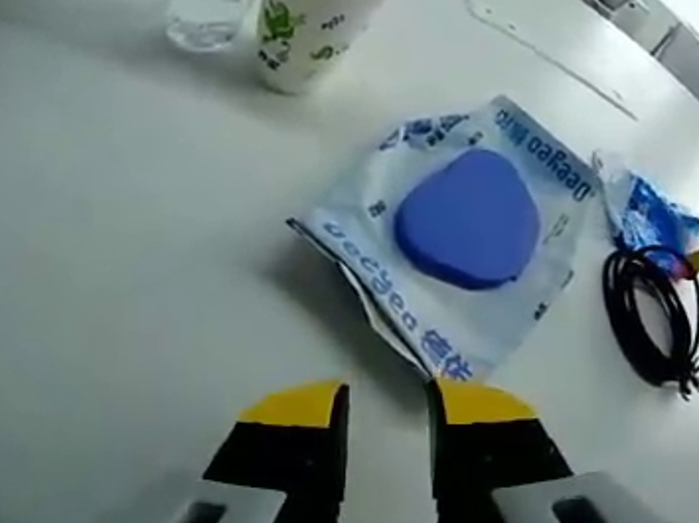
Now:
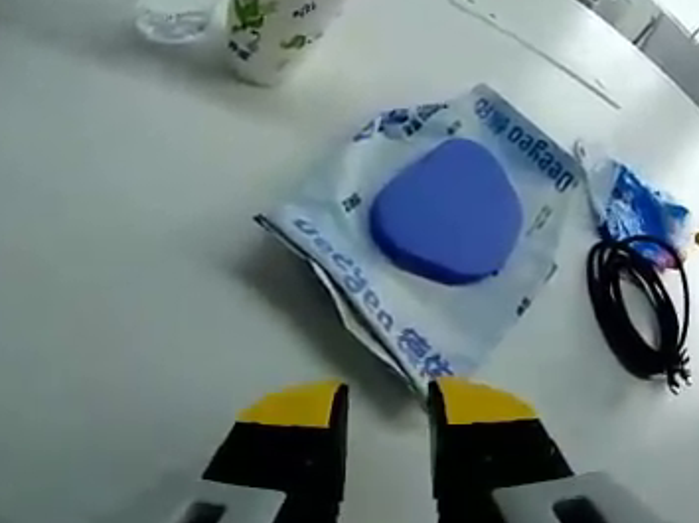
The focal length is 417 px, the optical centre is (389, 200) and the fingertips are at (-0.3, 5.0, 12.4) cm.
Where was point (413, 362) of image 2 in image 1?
[434, 362]
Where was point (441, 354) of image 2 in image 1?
[461, 355]
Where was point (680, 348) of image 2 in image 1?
[692, 356]
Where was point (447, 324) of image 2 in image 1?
[467, 327]
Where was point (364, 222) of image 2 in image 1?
[389, 227]
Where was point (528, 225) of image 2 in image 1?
[545, 233]
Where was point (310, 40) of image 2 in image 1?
[338, 51]
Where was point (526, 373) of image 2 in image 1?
[538, 377]
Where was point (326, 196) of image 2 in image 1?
[353, 202]
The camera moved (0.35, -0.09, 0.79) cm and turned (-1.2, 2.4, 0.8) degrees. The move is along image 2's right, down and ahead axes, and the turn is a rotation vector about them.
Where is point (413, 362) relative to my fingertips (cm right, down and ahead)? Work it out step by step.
Same point in image 1: (434, 362)
Lens distortion: small
Corrected for the turn = (434, 362) rotated by (1.2, -2.4, -0.8) degrees = (418, 351)
Disparity in y = 351 - 362 = -11 px
Pixels from centre = 351 - 200 = 151 px
Depth = (focal length * move down - pixels from centre * move ahead) / disparity = (417 * (-0.09) - 151 * 0.79) / (-11) = (-37.53 - 119.29) / (-11) = -156.82 / (-11) = 14.3 cm
Right of the camera: about 0.8 cm
Down from the camera: about 5.8 cm
From the fingertips = (right, down, depth) - fingertips = (0.8, 5.8, 14.3) - (-0.3, 5.0, 12.4) = (1.1, 0.8, 1.9) cm
Is that point where the fingertips would close? no
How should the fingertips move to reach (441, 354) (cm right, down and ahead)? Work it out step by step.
Same point in image 1: (461, 355)
Lens distortion: too large to triangulate
Depth by eye: about 16.2 cm
Right of the camera: about 2.1 cm
Down from the camera: about 6.3 cm
From the fingertips = (right, down, depth) - fingertips = (2.1, 6.3, 16.2) - (-0.3, 5.0, 12.4) = (2.4, 1.3, 3.8) cm
Is that point where the fingertips would close? no
